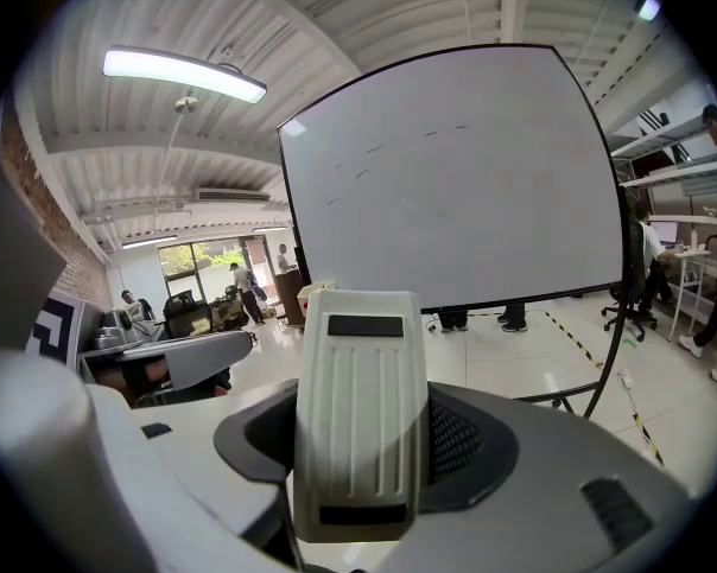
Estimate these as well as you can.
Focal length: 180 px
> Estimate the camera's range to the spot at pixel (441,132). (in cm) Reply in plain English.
The estimated depth of the spot at pixel (441,132) from the camera is 38.9 cm.
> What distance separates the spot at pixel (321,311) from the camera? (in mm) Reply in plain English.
The spot at pixel (321,311) appears at a camera distance of 79 mm.
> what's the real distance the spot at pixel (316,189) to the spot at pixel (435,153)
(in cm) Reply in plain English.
The segment joining the spot at pixel (316,189) and the spot at pixel (435,153) has a length of 41.8 cm.
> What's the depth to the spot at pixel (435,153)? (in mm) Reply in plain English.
Looking through the camera, the spot at pixel (435,153) is about 415 mm away.
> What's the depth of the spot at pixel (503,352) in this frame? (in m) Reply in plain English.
From the viewpoint of this photo, the spot at pixel (503,352) is 1.277 m away.
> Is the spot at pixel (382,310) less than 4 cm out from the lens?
no
